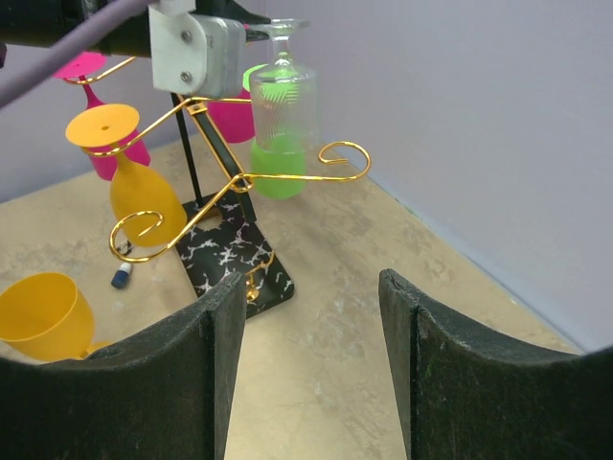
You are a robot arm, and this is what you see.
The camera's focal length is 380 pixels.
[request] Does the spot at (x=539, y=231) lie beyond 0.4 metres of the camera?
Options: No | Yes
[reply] Yes
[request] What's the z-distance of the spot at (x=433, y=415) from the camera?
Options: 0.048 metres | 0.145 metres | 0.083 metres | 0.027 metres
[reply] 0.083 metres
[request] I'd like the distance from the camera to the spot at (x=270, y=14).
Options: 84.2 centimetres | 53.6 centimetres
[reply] 84.2 centimetres
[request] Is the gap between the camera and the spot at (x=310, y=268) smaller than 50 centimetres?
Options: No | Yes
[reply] No
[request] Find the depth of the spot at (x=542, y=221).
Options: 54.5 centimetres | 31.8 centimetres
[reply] 54.5 centimetres
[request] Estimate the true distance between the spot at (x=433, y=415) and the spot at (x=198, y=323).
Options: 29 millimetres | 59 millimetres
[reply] 59 millimetres
